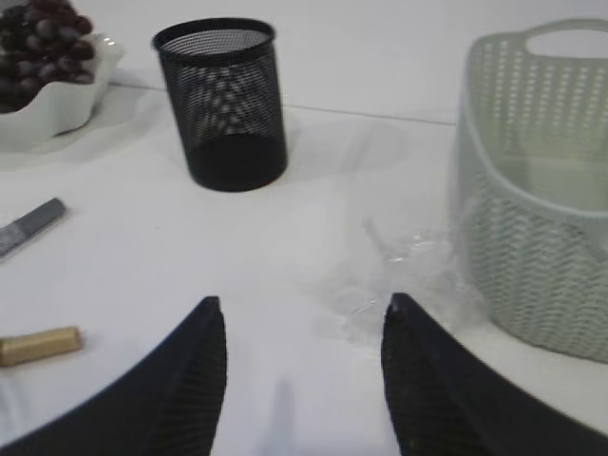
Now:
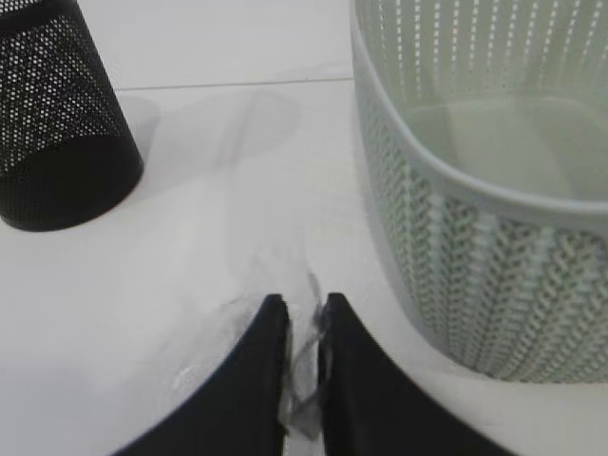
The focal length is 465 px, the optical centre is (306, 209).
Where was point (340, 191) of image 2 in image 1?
[432, 205]
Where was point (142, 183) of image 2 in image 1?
[286, 173]
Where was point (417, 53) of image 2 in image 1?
[512, 114]
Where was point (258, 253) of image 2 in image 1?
[365, 235]
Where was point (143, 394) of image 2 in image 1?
[282, 302]
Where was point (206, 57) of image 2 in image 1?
[339, 89]
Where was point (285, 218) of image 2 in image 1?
[387, 216]
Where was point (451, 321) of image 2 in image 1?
[498, 291]
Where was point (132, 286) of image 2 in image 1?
[276, 239]
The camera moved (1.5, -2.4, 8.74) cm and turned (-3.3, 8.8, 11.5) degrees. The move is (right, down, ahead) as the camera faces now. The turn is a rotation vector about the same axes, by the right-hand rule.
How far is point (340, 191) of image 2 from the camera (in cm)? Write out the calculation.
Match in image 1: (432, 205)
Lens distortion: small
Corrected for the turn = (432, 205) rotated by (3.3, -8.8, -11.5) degrees = (353, 161)
Shift in y = 161 - 191 = -30 px
Pixels from centre = 161 - 209 = -48 px
Depth = (focal length * move down - pixels from centre * move ahead) / shift = (465 * (-2.4) - (-48) * 8.74) / (-30) = (-1116 - (-419.52)) / (-30) = -696.48 / (-30) = 23.2 cm
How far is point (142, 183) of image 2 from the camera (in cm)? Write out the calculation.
Match in image 1: (286, 173)
Lens distortion: small
Corrected for the turn = (286, 173) rotated by (3.3, -8.8, -11.5) degrees = (204, 157)
Shift in x = 204 - 142 = 62 px
Pixels from centre = 204 - 306 = -102 px
Depth = (focal length * move right - pixels from centre * move ahead) / shift = (465 * 1.5 - (-102) * 8.74) / 62 = (697.5 - (-891.48)) / 62 = 1588.98 / 62 = 25.6 cm
